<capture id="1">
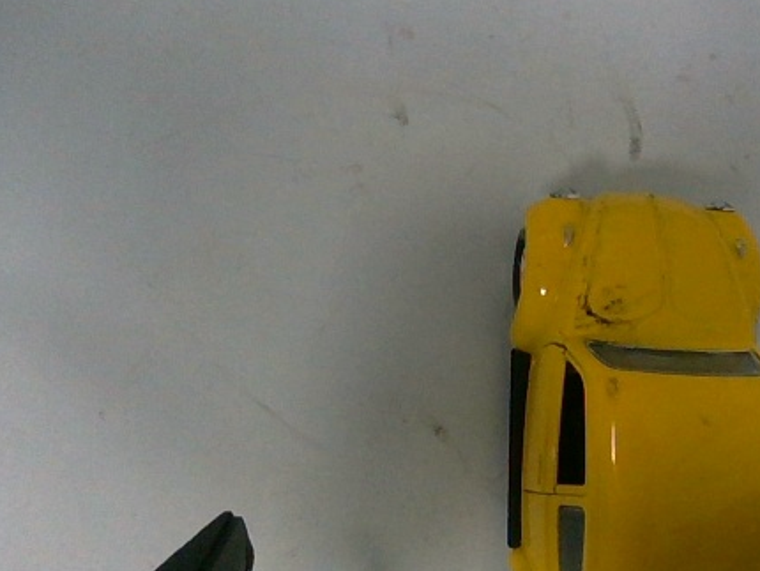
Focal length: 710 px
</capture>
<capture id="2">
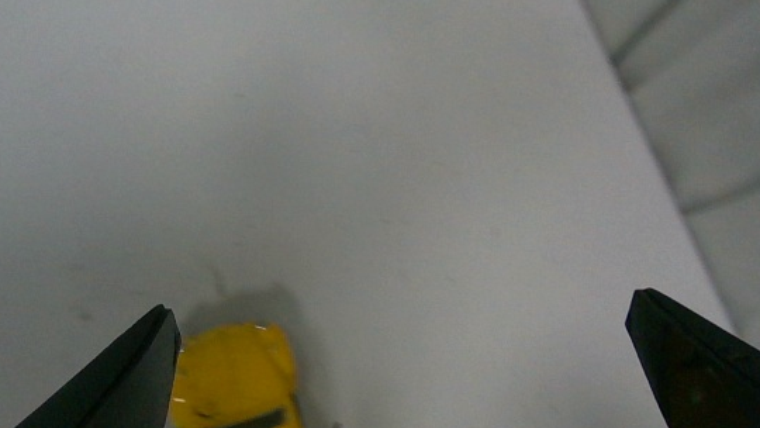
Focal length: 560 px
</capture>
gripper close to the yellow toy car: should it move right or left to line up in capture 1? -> Right
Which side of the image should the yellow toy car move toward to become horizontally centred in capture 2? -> Right
